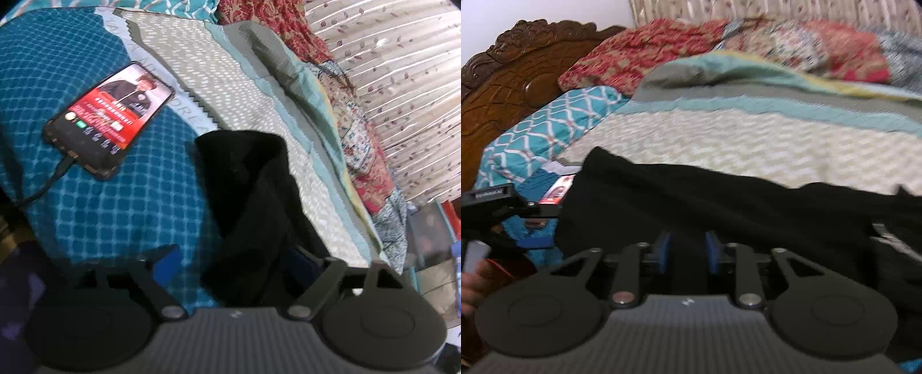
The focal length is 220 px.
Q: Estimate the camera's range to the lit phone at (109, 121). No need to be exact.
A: 155 millimetres
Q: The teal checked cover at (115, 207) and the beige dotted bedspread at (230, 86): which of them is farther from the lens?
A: the beige dotted bedspread
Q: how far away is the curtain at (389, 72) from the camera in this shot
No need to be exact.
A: 899 millimetres
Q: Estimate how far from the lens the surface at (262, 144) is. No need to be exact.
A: 205 millimetres
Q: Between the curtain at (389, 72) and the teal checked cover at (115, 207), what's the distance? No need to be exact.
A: 1512 millimetres
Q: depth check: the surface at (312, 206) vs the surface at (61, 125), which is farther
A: the surface at (312, 206)
